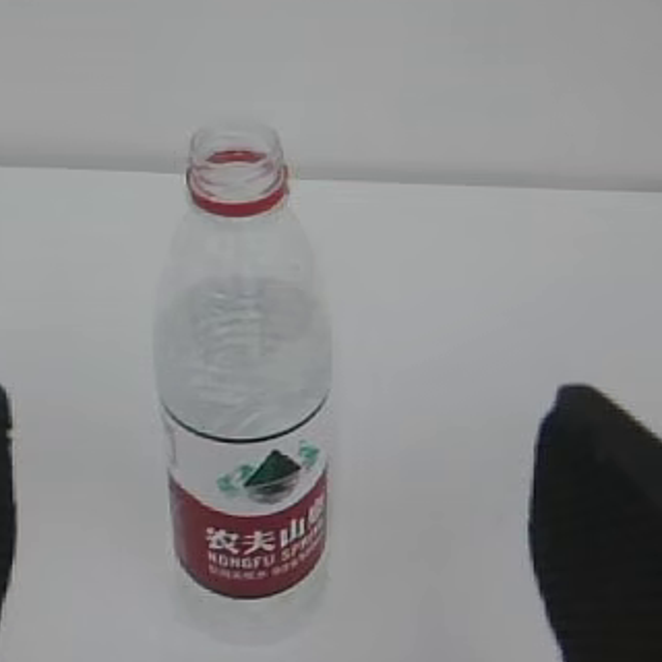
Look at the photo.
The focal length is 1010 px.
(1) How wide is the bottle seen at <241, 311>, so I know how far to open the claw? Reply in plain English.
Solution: 2.4in
